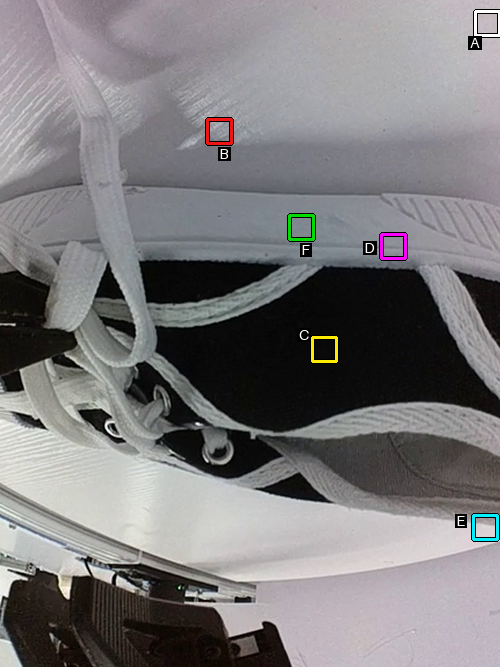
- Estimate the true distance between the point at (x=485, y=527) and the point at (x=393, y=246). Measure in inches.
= 18.4
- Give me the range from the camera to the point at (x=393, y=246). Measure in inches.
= 3.3
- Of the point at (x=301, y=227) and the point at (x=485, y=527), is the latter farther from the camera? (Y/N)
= Y.
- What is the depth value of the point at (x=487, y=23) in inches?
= 2.7
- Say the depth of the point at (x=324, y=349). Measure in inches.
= 3.2
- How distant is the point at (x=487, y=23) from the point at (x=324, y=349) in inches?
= 3.9
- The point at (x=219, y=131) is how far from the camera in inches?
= 4.0
